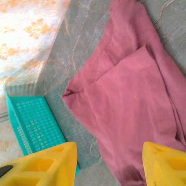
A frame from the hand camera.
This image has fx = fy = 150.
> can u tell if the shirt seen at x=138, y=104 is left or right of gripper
right
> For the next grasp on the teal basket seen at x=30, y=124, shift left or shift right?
left
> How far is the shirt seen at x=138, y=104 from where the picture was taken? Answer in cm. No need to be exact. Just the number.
21
